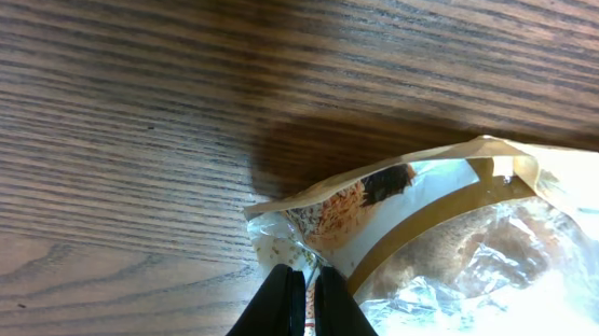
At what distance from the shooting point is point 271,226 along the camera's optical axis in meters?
0.102

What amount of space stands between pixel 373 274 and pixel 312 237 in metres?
0.023

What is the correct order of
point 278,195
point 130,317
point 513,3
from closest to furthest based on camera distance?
point 513,3, point 278,195, point 130,317

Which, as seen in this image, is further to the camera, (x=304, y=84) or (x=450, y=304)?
(x=450, y=304)

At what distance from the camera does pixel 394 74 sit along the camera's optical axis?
91 millimetres

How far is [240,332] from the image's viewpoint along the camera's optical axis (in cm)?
6.1

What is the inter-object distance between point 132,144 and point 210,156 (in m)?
0.022

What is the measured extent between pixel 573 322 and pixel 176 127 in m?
0.161

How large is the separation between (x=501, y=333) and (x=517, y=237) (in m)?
0.046

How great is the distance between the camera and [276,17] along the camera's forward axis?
0.272 ft

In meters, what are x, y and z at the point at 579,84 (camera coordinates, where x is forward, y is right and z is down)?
(0.092, 0.076, -0.023)

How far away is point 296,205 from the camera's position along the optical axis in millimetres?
99

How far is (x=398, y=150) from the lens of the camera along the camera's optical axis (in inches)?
4.02

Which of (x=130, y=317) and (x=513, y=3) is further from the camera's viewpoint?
(x=130, y=317)

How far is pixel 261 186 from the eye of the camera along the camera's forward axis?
10.9cm

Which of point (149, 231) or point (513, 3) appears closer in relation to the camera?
point (513, 3)

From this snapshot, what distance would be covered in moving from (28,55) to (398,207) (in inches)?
4.16

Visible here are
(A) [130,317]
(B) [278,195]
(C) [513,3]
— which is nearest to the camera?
(C) [513,3]

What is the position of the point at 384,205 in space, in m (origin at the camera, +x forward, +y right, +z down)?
(0.103, 0.025, 0.011)

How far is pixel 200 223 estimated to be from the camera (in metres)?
0.116

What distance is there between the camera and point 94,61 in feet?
0.288

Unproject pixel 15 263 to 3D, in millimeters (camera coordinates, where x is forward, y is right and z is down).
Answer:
(124, -100, 33)
